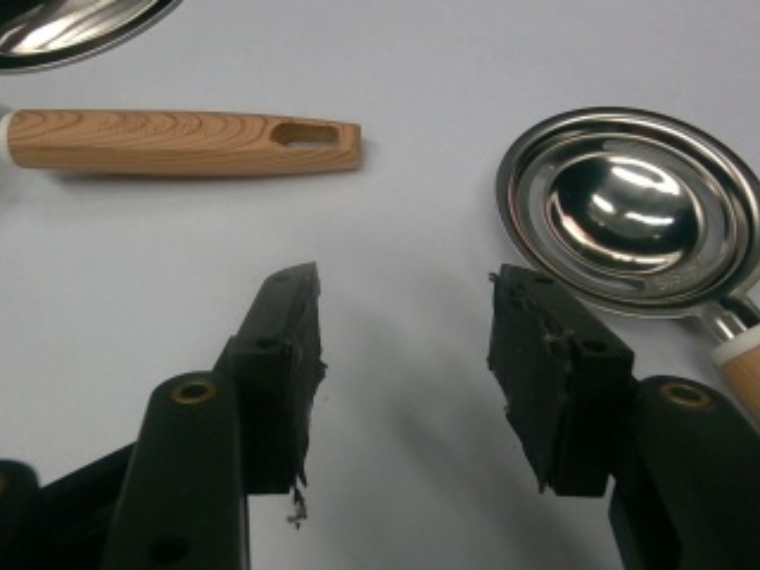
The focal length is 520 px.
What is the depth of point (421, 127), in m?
0.19
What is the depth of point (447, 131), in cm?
18.6
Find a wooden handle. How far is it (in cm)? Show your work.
Location: (157, 143)
Endpoints: (1, 140), (359, 146)
Size in pixels = sqrt((359 - 1)^2 + (146 - 140)^2) = 358 px
True size ≈ 12.2 cm
Depth = focal length * true size / size in pixels = 520 * 12.2 / 358 = 17.7 cm
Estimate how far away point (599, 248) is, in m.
0.14
